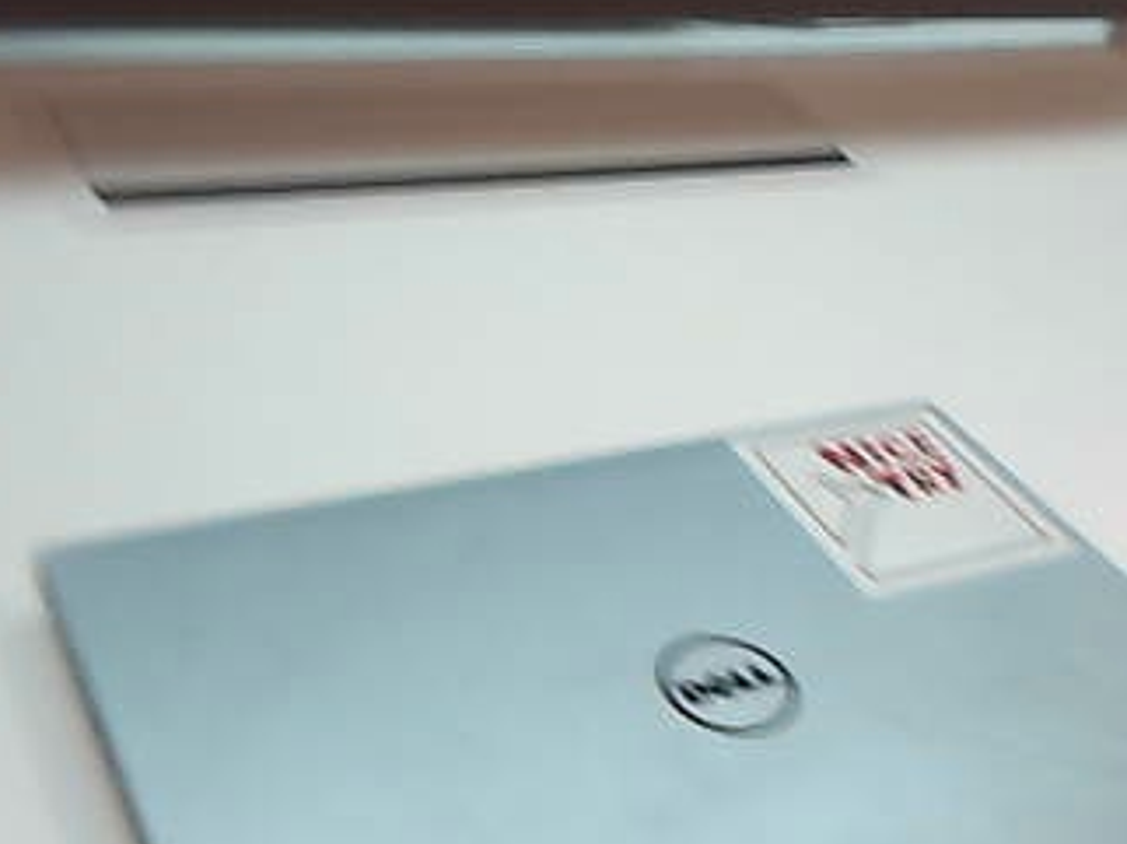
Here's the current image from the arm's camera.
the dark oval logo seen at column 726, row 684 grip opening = 4.1 centimeters.
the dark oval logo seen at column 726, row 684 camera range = 45.8 centimeters.
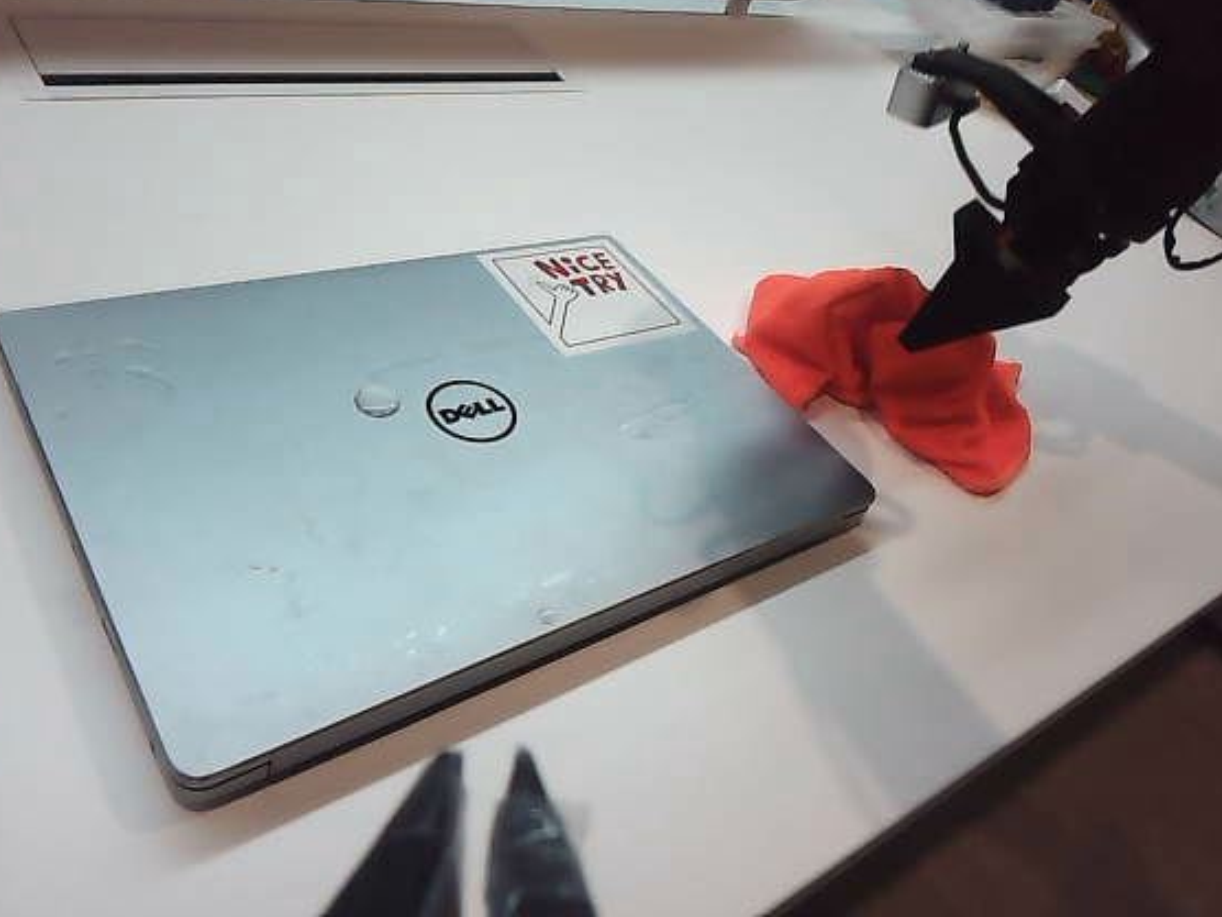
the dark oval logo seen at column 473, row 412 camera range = 44.2 centimeters.
